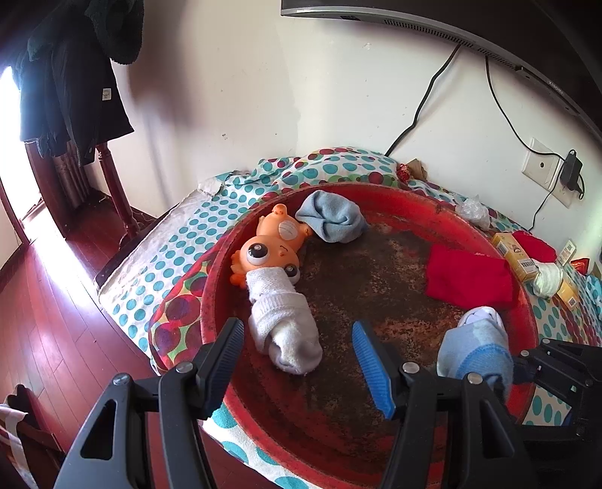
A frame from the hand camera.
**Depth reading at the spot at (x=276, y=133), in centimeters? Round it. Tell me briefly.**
The camera is 50 cm from the spot at (x=276, y=133).

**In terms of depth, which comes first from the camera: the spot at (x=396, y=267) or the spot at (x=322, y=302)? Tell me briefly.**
Pretty sure it's the spot at (x=322, y=302).

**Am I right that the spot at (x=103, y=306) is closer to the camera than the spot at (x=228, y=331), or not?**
no

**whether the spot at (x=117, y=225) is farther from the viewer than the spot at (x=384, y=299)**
yes

